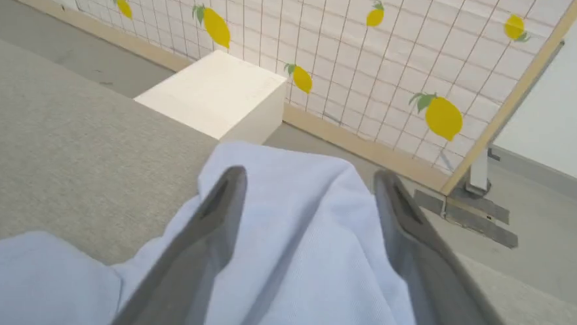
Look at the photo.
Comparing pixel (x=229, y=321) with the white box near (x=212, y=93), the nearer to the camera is pixel (x=229, y=321).
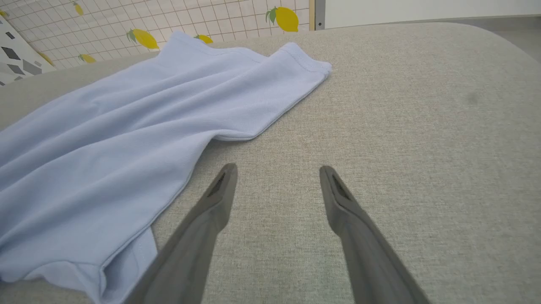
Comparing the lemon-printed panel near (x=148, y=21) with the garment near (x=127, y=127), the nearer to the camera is the garment.
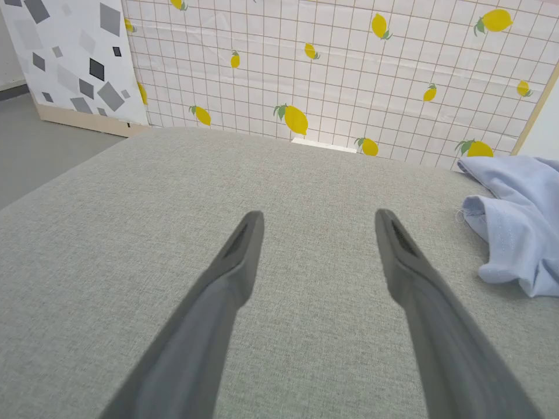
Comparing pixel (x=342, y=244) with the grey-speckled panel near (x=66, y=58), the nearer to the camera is pixel (x=342, y=244).
